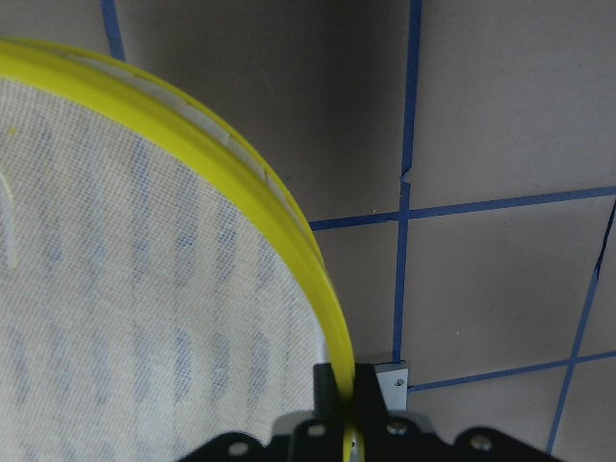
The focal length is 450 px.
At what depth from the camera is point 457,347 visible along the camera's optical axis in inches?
20.79

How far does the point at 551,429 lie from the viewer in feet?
2.047

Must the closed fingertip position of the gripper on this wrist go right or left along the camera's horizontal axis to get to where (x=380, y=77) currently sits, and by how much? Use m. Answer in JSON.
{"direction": "right", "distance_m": 0.048}

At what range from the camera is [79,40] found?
332 millimetres

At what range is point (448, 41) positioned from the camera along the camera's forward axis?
1.230 feet

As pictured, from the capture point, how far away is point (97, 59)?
12.5 cm

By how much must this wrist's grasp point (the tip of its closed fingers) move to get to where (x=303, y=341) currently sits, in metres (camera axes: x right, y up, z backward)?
(-0.014, 0.011, -0.030)

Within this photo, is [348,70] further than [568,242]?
No

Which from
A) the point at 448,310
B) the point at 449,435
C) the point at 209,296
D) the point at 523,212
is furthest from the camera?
the point at 449,435

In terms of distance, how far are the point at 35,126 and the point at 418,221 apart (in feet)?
1.116

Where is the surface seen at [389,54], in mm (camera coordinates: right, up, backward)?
(66, 147, -372)

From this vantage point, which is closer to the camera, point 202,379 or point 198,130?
point 198,130

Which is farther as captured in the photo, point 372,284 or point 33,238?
point 372,284

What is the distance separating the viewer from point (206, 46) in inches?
13.67

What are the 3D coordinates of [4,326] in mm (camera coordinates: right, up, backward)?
(-167, -52, -243)

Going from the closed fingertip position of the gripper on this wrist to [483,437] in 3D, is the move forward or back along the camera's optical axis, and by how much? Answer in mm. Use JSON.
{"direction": "back", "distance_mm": 54}

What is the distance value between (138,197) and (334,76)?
22.1cm

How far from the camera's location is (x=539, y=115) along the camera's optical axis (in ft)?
1.368

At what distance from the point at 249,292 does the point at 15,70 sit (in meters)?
0.124

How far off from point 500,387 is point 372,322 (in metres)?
0.216

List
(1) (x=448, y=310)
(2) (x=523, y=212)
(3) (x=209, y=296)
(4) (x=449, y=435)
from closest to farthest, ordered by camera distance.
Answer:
1. (3) (x=209, y=296)
2. (2) (x=523, y=212)
3. (1) (x=448, y=310)
4. (4) (x=449, y=435)

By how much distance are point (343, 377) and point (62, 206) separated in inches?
6.49

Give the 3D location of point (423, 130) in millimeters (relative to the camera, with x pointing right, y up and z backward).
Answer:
(103, 91, -405)

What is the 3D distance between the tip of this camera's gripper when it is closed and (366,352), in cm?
36.2

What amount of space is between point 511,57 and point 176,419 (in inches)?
15.12

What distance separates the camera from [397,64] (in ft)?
1.236

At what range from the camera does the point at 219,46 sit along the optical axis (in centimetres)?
34.9
